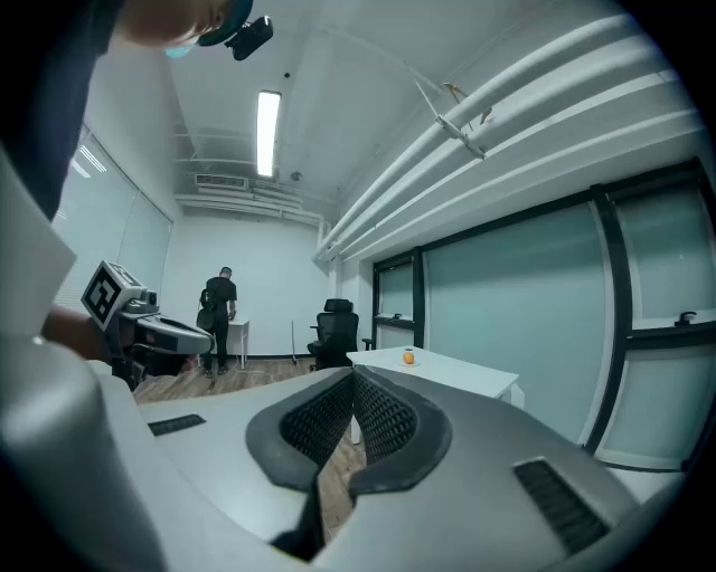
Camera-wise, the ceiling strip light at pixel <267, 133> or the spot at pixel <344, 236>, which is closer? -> The ceiling strip light at pixel <267, 133>
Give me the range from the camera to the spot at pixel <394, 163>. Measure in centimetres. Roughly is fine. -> 102 cm
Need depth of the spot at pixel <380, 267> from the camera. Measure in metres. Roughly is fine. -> 2.59 m
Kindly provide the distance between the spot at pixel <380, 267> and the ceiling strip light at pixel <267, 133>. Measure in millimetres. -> 2271 mm
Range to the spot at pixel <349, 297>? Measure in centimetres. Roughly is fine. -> 288 cm
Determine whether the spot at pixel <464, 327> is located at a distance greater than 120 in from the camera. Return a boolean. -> False
